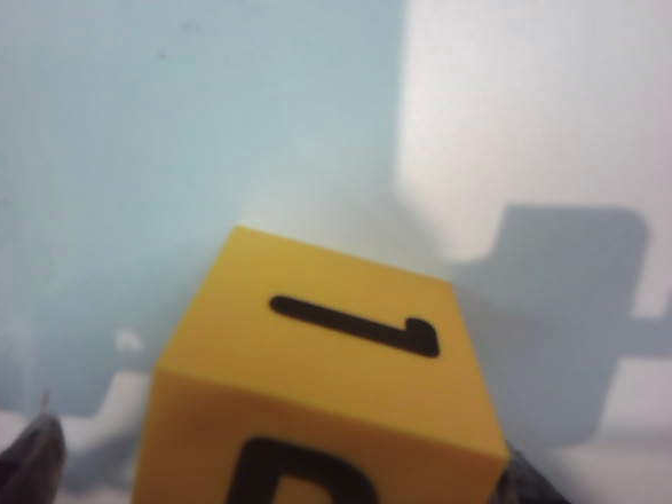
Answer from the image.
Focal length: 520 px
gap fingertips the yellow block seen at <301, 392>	27 millimetres
